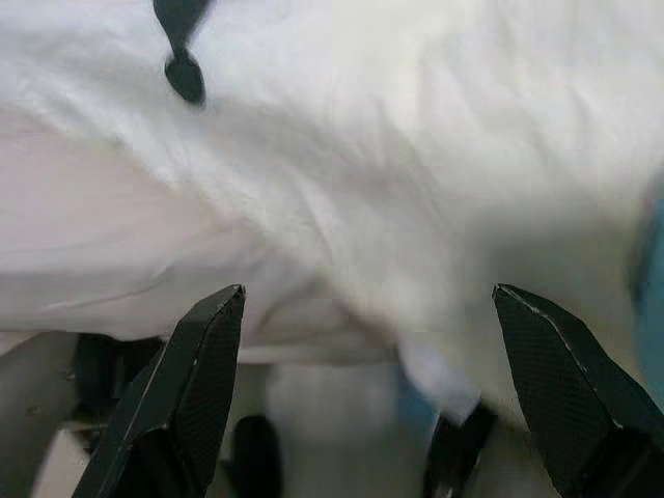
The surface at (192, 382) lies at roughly 0.07m from the camera.
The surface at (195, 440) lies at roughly 0.07m from the camera.
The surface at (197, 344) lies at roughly 0.08m from the camera.
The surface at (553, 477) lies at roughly 0.07m from the camera.
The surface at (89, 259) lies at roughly 0.30m from the camera.
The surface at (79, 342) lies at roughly 0.32m from the camera.
